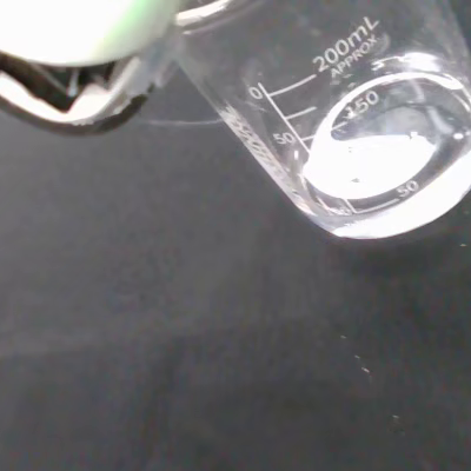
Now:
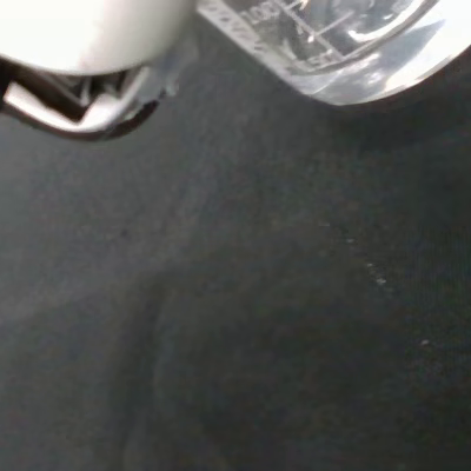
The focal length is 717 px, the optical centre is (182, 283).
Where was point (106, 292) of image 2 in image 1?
[124, 343]
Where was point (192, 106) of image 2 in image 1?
[211, 206]
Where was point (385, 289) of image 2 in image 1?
[368, 376]
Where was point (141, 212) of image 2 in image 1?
[160, 283]
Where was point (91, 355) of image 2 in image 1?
[108, 393]
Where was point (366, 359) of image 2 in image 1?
[352, 425]
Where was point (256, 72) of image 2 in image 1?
[269, 192]
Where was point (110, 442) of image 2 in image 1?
[126, 466]
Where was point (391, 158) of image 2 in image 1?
[377, 283]
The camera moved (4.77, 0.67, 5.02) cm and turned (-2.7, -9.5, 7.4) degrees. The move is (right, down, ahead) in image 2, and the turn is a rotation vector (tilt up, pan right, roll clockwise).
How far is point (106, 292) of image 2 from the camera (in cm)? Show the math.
Same point in image 1: (124, 343)
Lens distortion: small
Corrected for the turn = (124, 343) rotated by (2.7, 9.5, -7.4) degrees = (249, 308)
Shift in x = 249 − 106 = 143 px
Pixels from centre = 249 − 182 = 67 px
Depth = (focal length × move right − pixels from centre × move ahead) ÷ shift = (717 × 4.77 − 67 × 5.02) ÷ 143 = (3420.09 − 336.34) ÷ 143 = 3083.75 ÷ 143 = 21.6 cm
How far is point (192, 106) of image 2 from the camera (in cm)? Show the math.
Same point in image 1: (211, 206)
Lens distortion: small
Corrected for the turn = (211, 206) rotated by (2.7, 9.5, -7.4) degrees = (319, 159)
Shift in x = 319 − 192 = 127 px
Pixels from centre = 319 − 182 = 137 px
Depth = (focal length × move right − pixels from centre × move ahead) ÷ shift = (717 × 4.77 − 137 × 5.02) ÷ 127 = (3420.09 − 687.74) ÷ 127 = 2732.35 ÷ 127 = 21.5 cm
